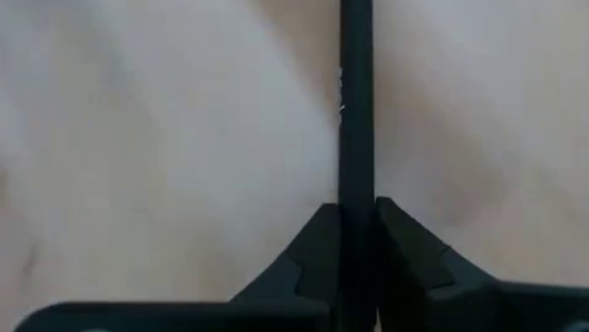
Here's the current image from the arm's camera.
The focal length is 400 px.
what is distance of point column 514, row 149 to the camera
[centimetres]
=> around 9.6 centimetres
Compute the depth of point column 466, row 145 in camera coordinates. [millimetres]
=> around 97 millimetres
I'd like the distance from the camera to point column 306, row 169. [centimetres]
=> around 10.0 centimetres
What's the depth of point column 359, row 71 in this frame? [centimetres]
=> around 9.9 centimetres
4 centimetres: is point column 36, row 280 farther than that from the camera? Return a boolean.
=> true
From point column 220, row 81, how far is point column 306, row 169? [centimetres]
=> around 3.2 centimetres
